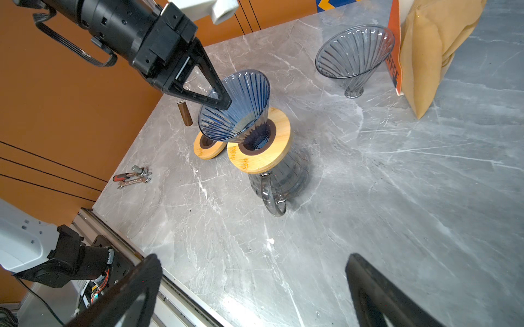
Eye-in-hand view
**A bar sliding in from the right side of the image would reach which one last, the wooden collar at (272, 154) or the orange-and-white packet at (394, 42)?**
The wooden collar

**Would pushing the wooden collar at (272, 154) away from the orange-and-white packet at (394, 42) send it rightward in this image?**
No

